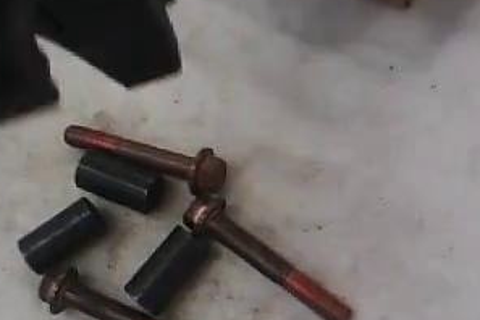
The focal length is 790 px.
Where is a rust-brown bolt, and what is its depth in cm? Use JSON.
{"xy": [206, 217], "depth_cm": 30.7}
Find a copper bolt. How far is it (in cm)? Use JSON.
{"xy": [202, 170], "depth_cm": 31.0}
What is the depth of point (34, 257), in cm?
32.0
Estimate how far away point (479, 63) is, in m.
0.314
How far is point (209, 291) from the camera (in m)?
0.315
